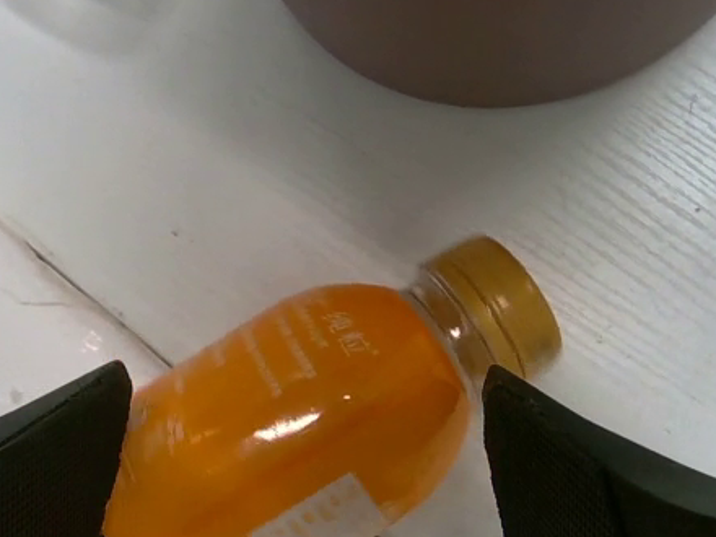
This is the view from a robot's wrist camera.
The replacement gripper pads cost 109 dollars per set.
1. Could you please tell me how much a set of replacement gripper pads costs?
109 dollars
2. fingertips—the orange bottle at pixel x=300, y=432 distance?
24 mm
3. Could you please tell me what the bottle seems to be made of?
It seems to be made of see-through plastic.
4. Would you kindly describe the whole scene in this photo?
An orange bottle with pale printing and an amber-coloured cap lies on its side on a whitish surface. Two dark gripper fingers reach in from the bottom corners, one on each side of it. Part of a brownish, rounded object is visible at the top.
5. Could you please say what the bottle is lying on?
A whitish surface
